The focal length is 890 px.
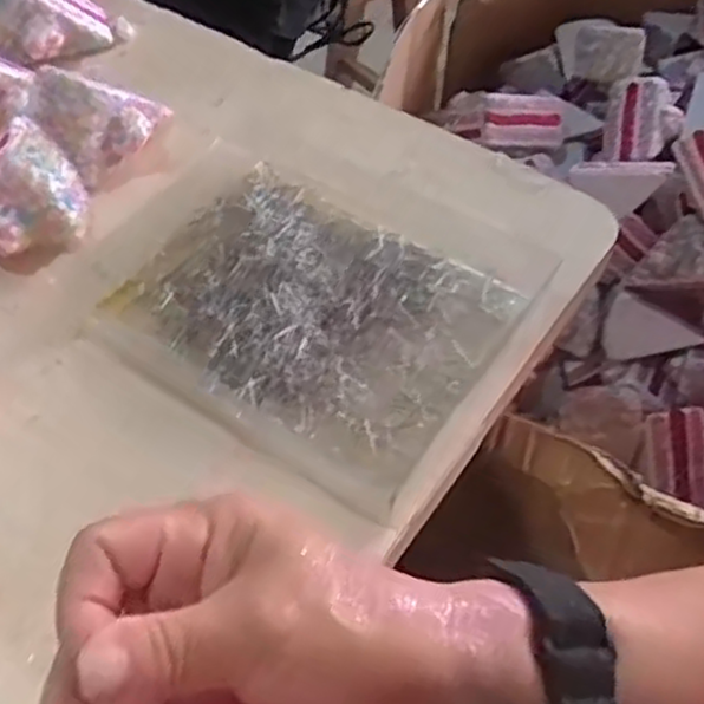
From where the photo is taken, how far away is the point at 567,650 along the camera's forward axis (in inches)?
11.34

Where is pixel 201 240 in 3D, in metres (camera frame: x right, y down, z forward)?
(-0.087, -0.064, 0.505)

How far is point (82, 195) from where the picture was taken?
20.93 inches

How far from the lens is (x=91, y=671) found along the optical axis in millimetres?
236

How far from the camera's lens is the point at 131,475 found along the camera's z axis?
42.9 centimetres

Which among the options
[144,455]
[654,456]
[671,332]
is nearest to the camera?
[144,455]

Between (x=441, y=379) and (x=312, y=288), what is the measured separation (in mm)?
87

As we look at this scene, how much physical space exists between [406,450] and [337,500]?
0.144 ft

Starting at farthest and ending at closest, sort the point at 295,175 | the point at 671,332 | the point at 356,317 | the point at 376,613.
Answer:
1. the point at 671,332
2. the point at 295,175
3. the point at 356,317
4. the point at 376,613

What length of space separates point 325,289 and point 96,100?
178 mm

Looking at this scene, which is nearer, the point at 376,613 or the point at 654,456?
the point at 376,613

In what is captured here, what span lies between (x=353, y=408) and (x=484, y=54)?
2.497 ft

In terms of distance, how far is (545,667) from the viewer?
284 millimetres

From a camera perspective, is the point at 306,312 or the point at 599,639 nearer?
the point at 599,639

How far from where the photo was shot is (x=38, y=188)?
0.48 m

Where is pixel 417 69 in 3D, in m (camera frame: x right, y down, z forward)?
(0.074, -0.318, 0.985)

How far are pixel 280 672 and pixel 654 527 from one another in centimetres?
37.0

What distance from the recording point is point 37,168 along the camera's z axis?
479mm

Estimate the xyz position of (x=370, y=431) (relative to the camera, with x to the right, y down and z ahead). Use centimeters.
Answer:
(0.9, 3.9, 44.3)

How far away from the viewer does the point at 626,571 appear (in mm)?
564

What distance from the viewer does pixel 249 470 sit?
43.3 centimetres

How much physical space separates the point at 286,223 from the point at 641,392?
0.47 meters
